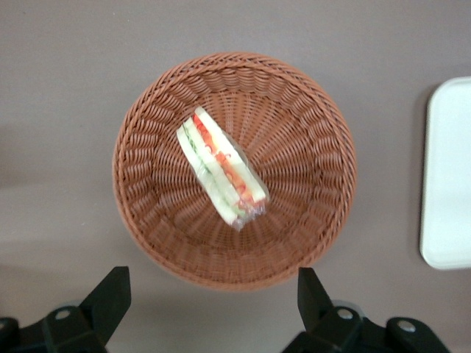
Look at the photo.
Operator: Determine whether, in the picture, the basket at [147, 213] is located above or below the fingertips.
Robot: In the picture, the basket at [147, 213] is above the fingertips.
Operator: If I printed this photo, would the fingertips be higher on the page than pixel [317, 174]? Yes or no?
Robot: No.
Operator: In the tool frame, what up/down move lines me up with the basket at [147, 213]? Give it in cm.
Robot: The up/down move of the end effector in its own frame that lines it up with the basket at [147, 213] is 2.7 cm down.
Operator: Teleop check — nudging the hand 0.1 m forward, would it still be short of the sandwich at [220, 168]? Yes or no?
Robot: Yes
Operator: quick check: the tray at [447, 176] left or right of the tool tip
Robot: Right!
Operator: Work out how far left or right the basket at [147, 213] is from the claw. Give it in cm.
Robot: Estimate: 10.5 cm to the left.
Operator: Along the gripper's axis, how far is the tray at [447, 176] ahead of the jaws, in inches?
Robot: About 9.3 in along the axis.
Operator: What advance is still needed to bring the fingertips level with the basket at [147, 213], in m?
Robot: Close to 0.211 m.
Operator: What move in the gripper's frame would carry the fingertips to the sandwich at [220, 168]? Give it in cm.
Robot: It's 0.5 cm to the left, 4.2 cm up and 14.0 cm forward in the gripper's frame.
